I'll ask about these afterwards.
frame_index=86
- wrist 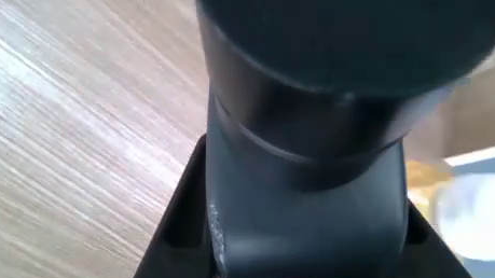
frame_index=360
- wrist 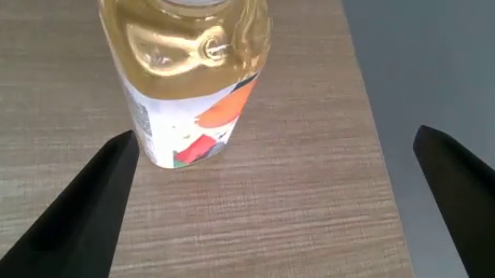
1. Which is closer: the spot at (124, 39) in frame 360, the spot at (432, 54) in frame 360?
spot at (124, 39) in frame 360
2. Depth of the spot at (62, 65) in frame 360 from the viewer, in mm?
272
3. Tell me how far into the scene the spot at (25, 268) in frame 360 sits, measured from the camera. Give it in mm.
68
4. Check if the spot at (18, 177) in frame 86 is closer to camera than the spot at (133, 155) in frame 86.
Yes.
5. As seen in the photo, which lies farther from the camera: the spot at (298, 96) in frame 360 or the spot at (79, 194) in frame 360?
spot at (298, 96) in frame 360
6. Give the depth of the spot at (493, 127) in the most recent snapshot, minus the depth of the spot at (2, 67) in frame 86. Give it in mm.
1063
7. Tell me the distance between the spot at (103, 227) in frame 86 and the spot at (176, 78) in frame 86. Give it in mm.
139
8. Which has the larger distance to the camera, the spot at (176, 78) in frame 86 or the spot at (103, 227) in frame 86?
spot at (176, 78) in frame 86
